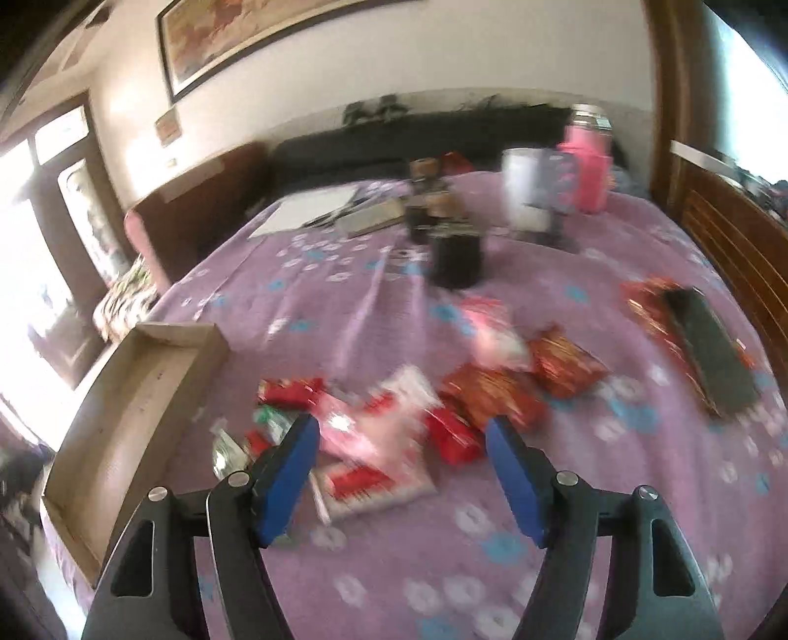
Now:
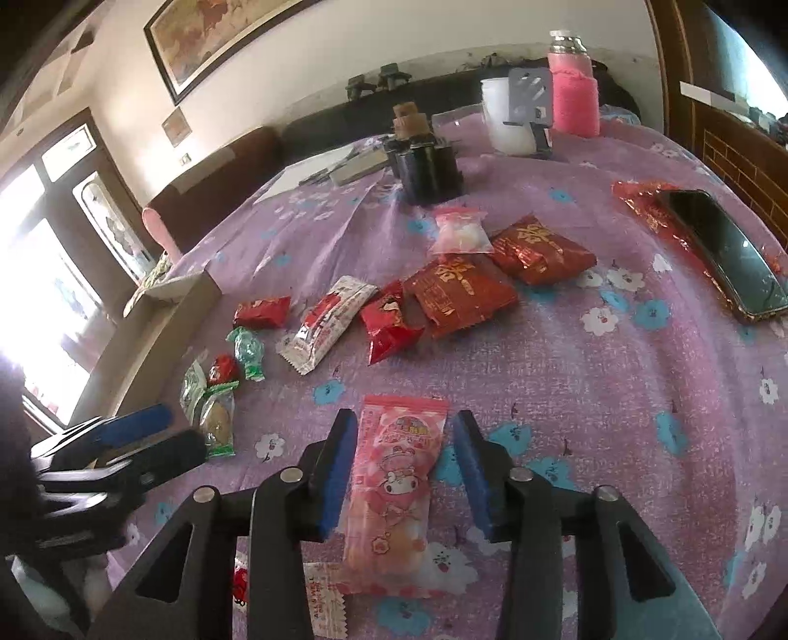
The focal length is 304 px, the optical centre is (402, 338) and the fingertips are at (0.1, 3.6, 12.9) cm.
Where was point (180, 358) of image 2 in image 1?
[191, 419]
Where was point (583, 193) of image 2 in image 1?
[595, 292]
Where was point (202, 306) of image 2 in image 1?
[211, 362]
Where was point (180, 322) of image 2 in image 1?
[192, 382]
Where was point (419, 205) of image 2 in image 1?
[444, 287]
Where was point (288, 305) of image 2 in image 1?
[322, 388]
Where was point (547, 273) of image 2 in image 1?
[573, 390]
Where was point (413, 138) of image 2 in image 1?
[448, 218]
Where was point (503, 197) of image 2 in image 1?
[524, 291]
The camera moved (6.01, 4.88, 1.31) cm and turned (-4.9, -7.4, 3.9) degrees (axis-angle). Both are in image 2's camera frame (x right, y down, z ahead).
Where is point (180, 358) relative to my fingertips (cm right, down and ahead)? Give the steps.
Same point in image 1: (191, 419)
Lens distortion: too large to triangulate
Depth by eye ≈ 24.6 cm
Right of the camera ≈ -22.2 cm
Down from the camera ≈ 1.9 cm
Offset = (right, down, depth) - fingertips = (-22.2, 1.9, 24.6) - (0.1, 3.6, 12.9) = (-22.3, -1.7, 11.7) cm
Between the fingers? no
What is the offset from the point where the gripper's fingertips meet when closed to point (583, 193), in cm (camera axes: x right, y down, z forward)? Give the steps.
Same point in image 1: (595, 292)
Lens distortion: significant, but it mostly cancels in the depth
Without the rotation = (595, 292) rotated by (4.9, 7.4, -3.9) degrees = (655, 243)
Shift in x = 655 - 583 = 72 px
Pixels from centre = 655 - 402 = 253 px
Depth = (focal length * move right - pixels from centre * move ahead) / shift = (304 * 6.01 - 253 * 1.31) / 72 = (1827.04 - 331.43) / 72 = 1495.61 / 72 = 20.8 cm
Right of the camera ≈ 15.8 cm
Down from the camera ≈ -12.7 cm
Offset = (right, down, depth) - fingertips = (15.8, -12.7, 20.8) - (0.1, 3.6, 12.9) = (15.7, -16.3, 7.9) cm
Between the fingers? no
